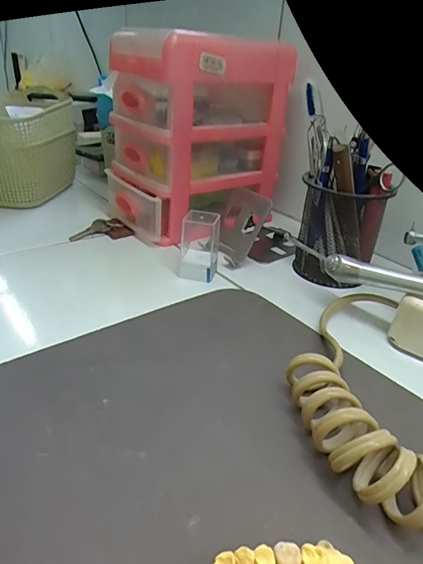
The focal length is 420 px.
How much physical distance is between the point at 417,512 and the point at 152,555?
12.5 cm

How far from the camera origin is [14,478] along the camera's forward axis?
0.222m

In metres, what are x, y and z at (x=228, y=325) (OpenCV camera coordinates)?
(0.014, 0.036, 0.352)

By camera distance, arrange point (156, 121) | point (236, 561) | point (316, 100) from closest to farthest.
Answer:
point (236, 561) < point (316, 100) < point (156, 121)

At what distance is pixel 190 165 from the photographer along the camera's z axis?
0.453 meters

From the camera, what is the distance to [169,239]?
0.472 m

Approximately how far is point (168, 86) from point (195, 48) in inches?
1.69

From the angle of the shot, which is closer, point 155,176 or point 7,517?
point 7,517

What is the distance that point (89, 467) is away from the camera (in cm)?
23.3

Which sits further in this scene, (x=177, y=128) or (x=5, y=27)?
(x=5, y=27)

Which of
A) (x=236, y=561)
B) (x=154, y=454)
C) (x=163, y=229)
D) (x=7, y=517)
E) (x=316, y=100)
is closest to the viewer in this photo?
(x=236, y=561)

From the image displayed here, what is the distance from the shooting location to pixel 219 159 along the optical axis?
50.3cm

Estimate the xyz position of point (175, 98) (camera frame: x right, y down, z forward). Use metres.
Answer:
(-0.035, -0.180, 0.409)

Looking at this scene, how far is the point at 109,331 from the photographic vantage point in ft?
1.083

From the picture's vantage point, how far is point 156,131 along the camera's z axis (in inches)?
17.00

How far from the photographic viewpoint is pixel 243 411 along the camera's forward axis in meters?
0.274

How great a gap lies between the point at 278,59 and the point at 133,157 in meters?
0.188

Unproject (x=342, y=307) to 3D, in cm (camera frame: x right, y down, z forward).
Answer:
(11.9, 2.3, 38.0)

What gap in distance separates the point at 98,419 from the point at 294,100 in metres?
0.412

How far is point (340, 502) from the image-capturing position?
0.221 meters

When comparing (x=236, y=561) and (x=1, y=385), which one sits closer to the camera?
(x=236, y=561)

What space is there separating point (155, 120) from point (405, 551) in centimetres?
40.3

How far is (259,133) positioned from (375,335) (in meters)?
0.267
